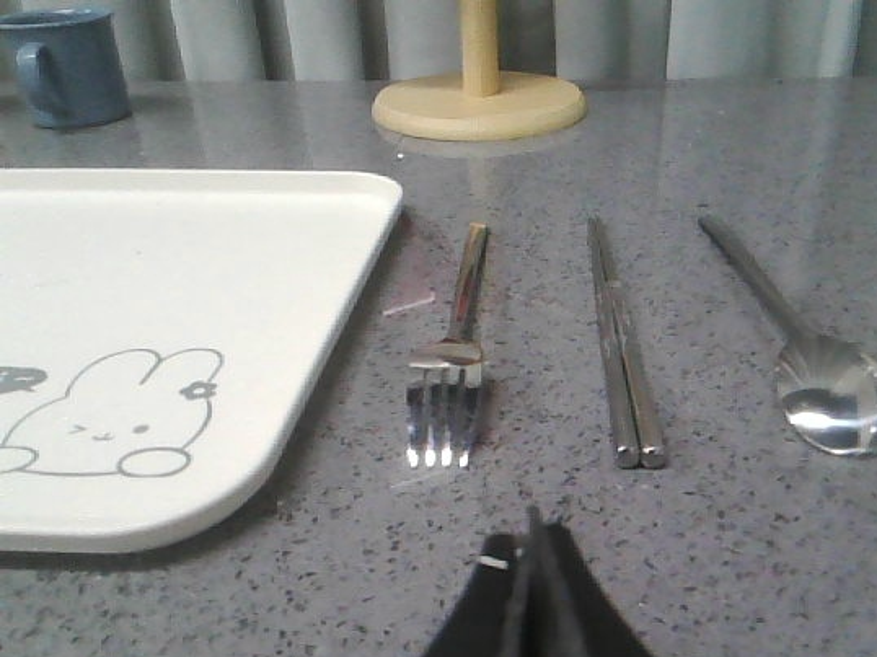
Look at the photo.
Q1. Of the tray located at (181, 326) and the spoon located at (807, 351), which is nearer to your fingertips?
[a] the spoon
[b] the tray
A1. [a]

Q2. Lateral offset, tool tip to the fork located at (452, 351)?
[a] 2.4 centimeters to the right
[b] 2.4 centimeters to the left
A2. [b]

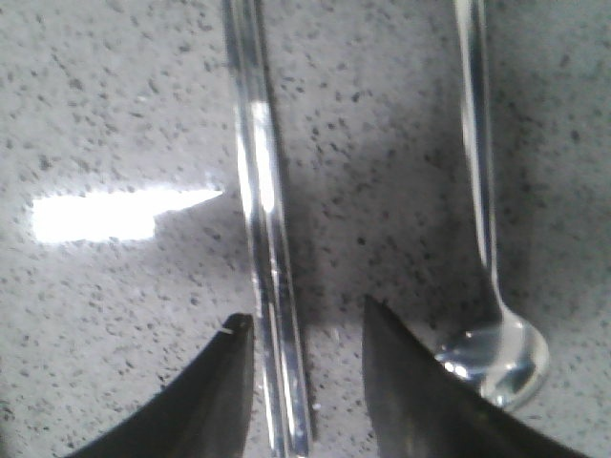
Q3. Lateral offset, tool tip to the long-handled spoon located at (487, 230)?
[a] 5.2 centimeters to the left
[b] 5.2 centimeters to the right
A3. [b]

